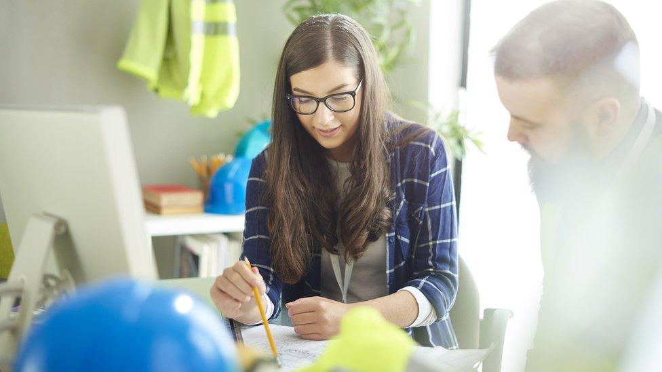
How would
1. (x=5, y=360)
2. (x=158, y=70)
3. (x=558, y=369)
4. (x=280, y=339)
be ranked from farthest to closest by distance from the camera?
1. (x=158, y=70)
2. (x=280, y=339)
3. (x=558, y=369)
4. (x=5, y=360)

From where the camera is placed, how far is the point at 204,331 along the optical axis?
0.48 m

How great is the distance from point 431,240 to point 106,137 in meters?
0.99

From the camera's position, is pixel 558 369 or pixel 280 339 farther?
pixel 280 339

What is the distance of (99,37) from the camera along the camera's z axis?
2928mm

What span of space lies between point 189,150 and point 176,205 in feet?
1.53

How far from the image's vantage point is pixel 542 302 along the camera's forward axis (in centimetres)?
113

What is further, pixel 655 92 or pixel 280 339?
pixel 655 92

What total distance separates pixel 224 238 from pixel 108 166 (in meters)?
2.10

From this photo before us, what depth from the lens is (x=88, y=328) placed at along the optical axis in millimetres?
461

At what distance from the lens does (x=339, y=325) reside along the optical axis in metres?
1.19

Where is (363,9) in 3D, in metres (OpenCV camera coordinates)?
(0.14, -0.79, 2.89)

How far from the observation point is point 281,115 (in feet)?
5.05

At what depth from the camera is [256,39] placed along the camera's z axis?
10.3 ft

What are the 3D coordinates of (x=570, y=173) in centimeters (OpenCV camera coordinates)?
(35, -2, 95)

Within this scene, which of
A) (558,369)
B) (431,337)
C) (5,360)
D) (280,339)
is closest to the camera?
(5,360)

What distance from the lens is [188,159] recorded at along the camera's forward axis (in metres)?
3.11

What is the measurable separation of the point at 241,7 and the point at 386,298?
2148 millimetres

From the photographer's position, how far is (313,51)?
4.69 feet

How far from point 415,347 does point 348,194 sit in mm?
946

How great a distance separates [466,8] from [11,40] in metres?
2.01

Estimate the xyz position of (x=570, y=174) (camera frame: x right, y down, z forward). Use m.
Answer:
(0.35, -0.02, 0.96)
